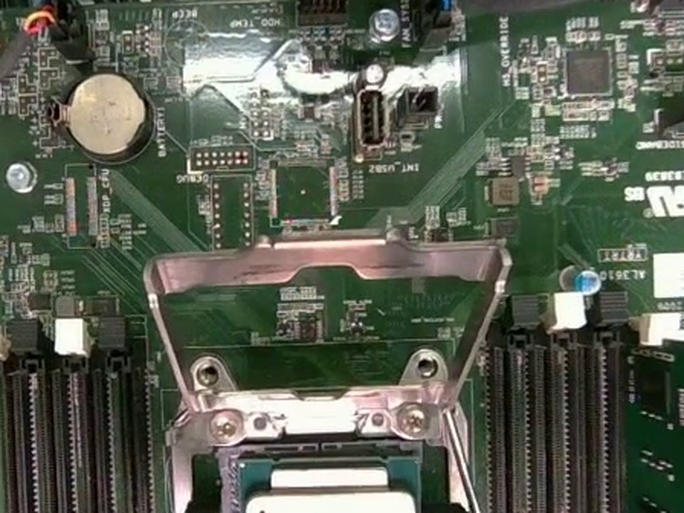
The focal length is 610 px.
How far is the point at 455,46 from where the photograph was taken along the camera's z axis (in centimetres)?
16.0

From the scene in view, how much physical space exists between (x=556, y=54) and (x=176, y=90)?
0.098 m

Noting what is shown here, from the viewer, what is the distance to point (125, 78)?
0.147 metres

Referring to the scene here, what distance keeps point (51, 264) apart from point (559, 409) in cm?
13.5

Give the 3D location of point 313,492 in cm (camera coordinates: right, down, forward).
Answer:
(-0.7, 5.7, 14.3)

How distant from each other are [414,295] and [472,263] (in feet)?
0.055

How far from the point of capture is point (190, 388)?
5.91 inches

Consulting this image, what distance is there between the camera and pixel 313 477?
146 millimetres

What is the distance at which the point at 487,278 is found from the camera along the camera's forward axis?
0.158 metres

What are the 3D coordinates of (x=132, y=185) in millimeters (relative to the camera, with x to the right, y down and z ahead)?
(-54, -18, 152)

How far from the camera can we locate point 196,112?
15.4cm

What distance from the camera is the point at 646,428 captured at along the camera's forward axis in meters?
0.146

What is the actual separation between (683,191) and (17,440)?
0.182 metres

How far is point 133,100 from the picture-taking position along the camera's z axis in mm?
147

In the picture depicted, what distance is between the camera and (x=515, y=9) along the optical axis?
15.2 centimetres

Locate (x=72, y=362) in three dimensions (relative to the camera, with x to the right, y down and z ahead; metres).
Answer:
(-0.064, 0.025, 0.138)

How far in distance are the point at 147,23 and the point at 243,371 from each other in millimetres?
93

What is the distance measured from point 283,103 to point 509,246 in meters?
0.069
